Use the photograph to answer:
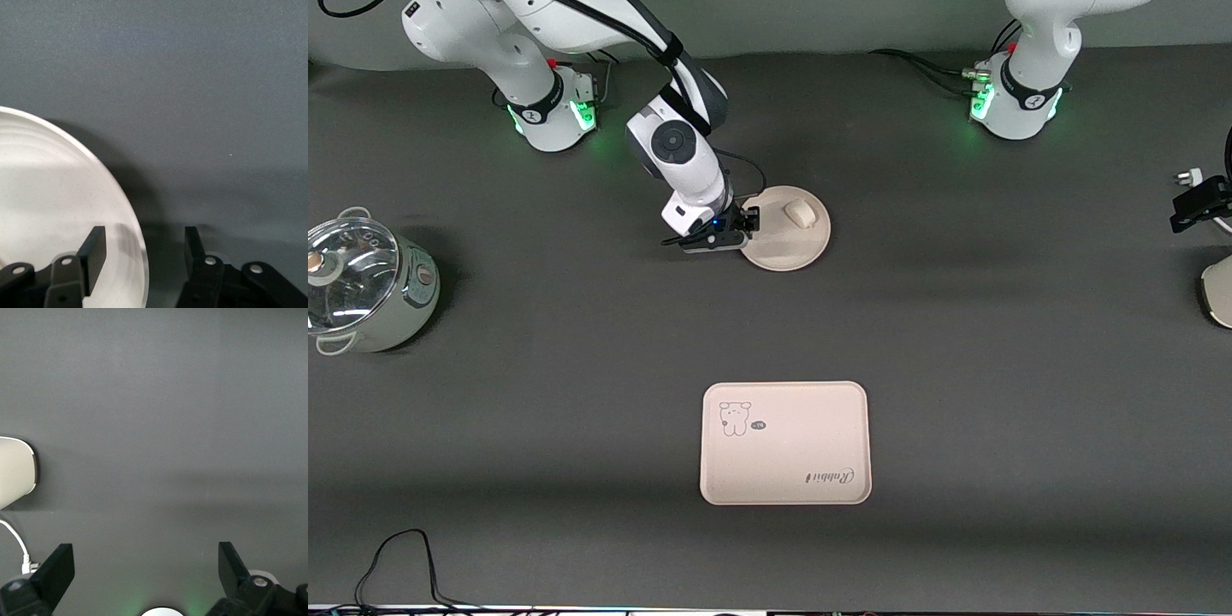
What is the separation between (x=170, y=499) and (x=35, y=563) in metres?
0.392

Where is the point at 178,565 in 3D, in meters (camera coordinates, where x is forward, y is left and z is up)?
(0.635, -0.062, -0.268)

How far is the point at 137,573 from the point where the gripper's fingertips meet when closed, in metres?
0.535

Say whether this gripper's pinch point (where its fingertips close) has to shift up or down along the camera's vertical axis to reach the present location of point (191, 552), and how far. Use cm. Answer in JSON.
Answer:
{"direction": "down", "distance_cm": 16.5}

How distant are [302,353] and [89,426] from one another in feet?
1.581

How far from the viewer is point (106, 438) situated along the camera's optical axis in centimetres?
57.0

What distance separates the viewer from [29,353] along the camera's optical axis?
0.536m

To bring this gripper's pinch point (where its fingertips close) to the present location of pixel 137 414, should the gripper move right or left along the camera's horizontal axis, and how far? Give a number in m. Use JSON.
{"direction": "left", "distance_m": 0.031}

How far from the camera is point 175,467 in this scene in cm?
57.7

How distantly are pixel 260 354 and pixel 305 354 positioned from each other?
9.4 cm

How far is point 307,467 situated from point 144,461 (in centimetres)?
37.7

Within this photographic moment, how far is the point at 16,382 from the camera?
1.809ft

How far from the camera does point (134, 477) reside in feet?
1.926

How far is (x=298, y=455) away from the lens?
21.90 inches

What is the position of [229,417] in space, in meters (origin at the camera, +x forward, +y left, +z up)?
(0.545, -0.167, 0.097)

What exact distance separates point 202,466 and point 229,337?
27.7 cm

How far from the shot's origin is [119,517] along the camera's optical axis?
0.612 m

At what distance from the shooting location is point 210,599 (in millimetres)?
655

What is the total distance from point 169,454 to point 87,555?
339mm

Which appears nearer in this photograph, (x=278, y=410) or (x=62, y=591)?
(x=62, y=591)

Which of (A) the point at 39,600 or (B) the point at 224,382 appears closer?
(A) the point at 39,600

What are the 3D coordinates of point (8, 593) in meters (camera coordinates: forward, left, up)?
(0.104, 0.060, -0.054)

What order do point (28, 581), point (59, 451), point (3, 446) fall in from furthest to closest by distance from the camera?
point (59, 451)
point (3, 446)
point (28, 581)

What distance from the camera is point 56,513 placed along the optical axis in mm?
619

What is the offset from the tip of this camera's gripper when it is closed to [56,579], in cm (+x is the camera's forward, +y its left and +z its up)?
(-3.5, 4.6, 0.3)

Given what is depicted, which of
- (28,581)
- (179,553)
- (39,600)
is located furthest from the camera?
(179,553)
